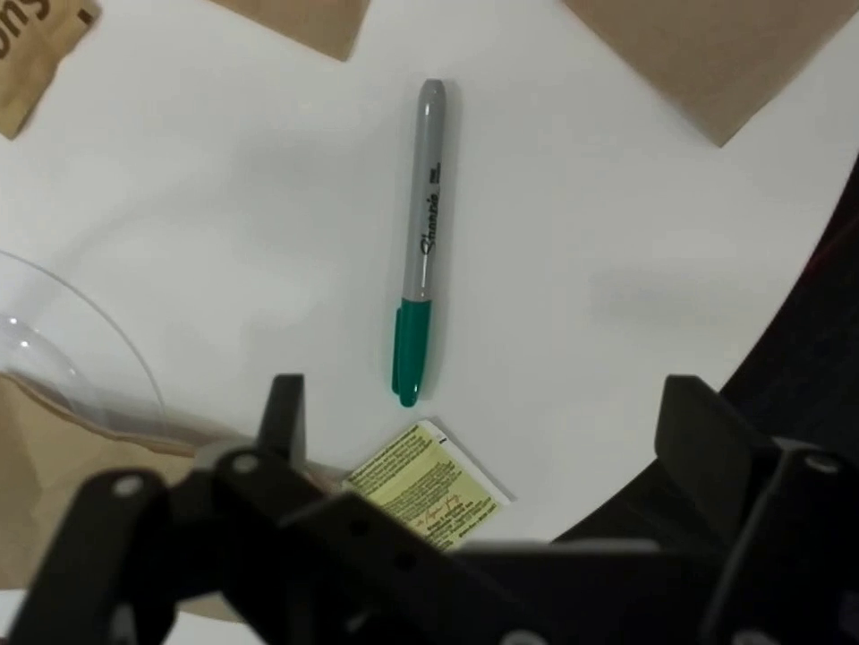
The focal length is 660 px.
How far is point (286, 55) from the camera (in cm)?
24.6
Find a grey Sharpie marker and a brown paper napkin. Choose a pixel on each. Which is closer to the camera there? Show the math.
Grey Sharpie marker: at (412, 314), depth ≈ 27.5 cm
Brown paper napkin: at (719, 50), depth ≈ 24.7 cm
Depths: 24.7 < 27.5
Closer to the camera: brown paper napkin
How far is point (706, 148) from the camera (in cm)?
26.1
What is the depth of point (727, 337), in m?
0.29
